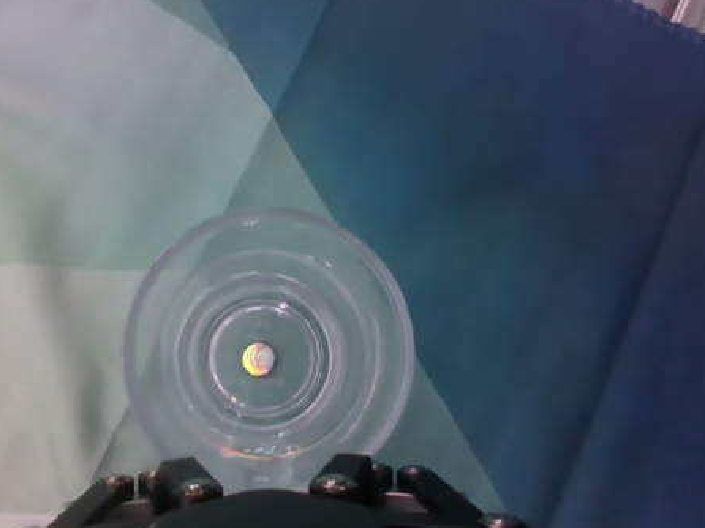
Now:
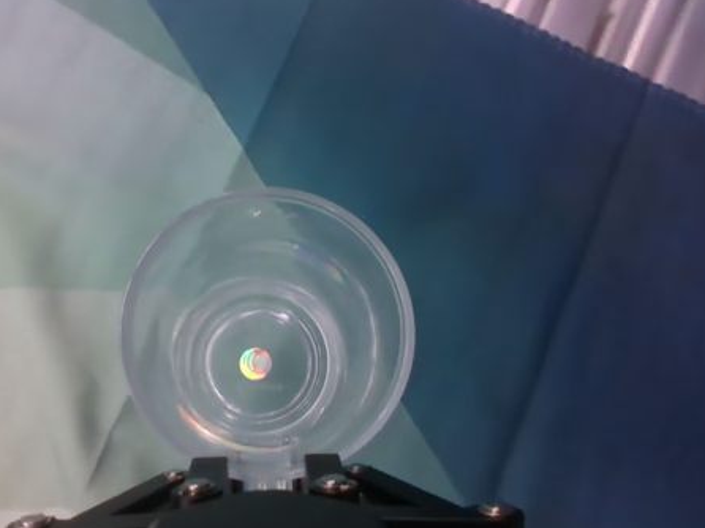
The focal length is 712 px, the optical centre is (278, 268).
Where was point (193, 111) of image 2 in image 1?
[218, 73]
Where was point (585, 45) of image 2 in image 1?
[662, 11]
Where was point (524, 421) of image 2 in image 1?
[585, 433]
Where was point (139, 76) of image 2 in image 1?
[159, 33]
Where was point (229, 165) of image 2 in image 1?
[257, 132]
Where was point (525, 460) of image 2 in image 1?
[586, 479]
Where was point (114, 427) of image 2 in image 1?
[120, 425]
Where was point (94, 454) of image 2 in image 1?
[96, 455]
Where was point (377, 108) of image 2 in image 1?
[424, 75]
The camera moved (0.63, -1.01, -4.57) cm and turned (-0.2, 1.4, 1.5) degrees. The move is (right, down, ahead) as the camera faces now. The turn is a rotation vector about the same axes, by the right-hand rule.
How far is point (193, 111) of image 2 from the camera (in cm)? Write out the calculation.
Same point in image 1: (218, 73)
Lens distortion: small
Without the rotation = (218, 73) rotated by (0.2, -1.4, -1.5) degrees = (195, 72)
Disparity in y = 72 - 111 = -39 px
Pixels from centre = 72 - 268 = -196 px
Depth = (focal length * move down - pixels from centre * move ahead) / disparity = (712 * (-1.01) - (-196) * (-4.57)) / (-39) = (-719.12 - 895.72) / (-39) = -1614.84 / (-39) = 41.4 cm
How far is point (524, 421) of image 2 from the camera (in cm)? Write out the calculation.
Same point in image 1: (585, 433)
Lens distortion: small
Without the rotation = (585, 433) rotated by (0.2, -1.4, -1.5) degrees = (568, 421)
Disparity in x = 568 - 524 = 44 px
Pixels from centre = 568 - 278 = 290 px
Depth = (focal length * move right - pixels from centre * move ahead) / disparity = (712 * 0.63 - 290 * (-4.57)) / 44 = (448.56 - (-1325.3)) / 44 = 1773.86 / 44 = 40.3 cm
